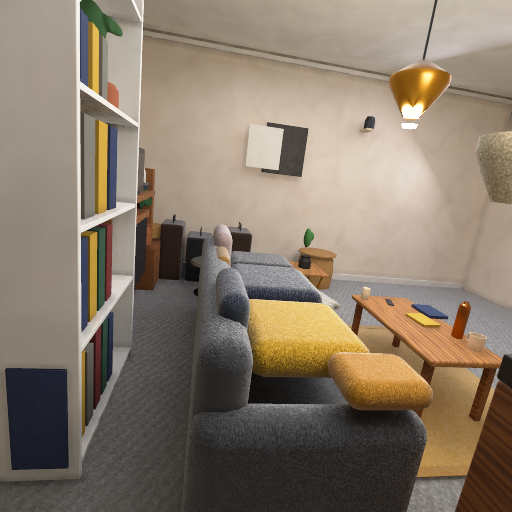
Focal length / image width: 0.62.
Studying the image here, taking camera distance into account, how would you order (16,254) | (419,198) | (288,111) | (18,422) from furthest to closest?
(419,198)
(288,111)
(18,422)
(16,254)

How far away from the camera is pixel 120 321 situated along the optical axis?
2.313 m

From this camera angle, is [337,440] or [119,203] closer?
[337,440]

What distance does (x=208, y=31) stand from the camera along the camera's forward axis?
384.1 centimetres

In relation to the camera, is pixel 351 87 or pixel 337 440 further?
pixel 351 87

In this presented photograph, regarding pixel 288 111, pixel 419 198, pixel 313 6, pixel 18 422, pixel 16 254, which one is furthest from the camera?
pixel 419 198

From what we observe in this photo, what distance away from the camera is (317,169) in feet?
15.335

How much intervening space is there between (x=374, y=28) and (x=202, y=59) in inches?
81.28

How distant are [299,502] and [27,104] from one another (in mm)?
1685

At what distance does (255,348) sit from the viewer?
140.3 centimetres

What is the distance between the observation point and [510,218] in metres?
4.762

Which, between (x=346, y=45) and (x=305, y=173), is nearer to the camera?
(x=346, y=45)

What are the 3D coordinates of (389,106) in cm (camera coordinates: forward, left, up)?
(460.3, -189.6, 212.3)

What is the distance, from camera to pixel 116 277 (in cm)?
217.9

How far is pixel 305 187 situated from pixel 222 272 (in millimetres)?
3336

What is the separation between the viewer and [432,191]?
5.016 metres

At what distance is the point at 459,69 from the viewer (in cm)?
404.9

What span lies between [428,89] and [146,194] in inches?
97.72

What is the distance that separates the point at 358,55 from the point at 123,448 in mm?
4603

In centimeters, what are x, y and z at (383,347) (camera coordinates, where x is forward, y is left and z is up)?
(299.3, -117.8, -84.5)

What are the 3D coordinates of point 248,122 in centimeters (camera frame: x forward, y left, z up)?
(438.3, 10.1, 180.5)

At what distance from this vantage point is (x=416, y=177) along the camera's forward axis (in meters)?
4.922

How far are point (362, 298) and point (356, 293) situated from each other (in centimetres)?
176.0
